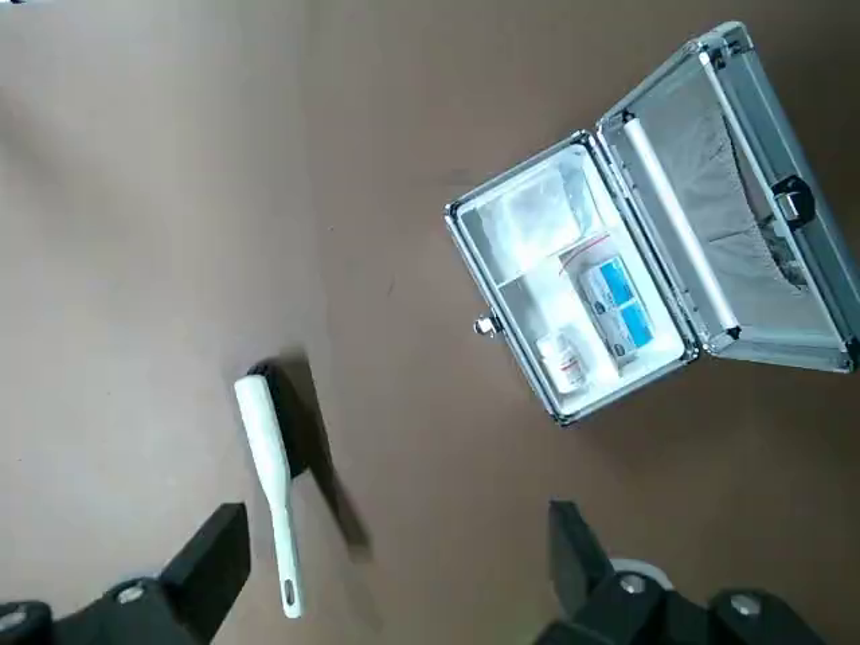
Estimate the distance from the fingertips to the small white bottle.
395 mm.
